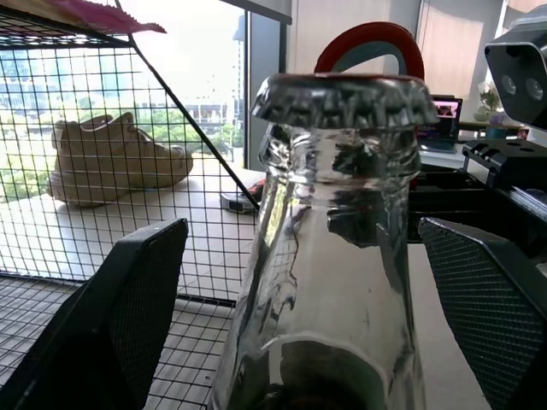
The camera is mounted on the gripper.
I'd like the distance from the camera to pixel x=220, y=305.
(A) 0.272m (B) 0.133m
A
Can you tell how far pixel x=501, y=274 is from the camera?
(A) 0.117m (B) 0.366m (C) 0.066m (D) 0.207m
C
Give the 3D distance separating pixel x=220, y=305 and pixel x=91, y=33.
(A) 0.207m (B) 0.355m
A
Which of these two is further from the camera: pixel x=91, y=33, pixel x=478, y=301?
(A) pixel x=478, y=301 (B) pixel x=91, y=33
B
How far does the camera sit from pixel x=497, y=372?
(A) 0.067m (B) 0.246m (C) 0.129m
A
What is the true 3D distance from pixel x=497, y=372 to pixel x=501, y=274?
0.020m.
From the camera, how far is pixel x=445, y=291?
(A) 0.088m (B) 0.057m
A
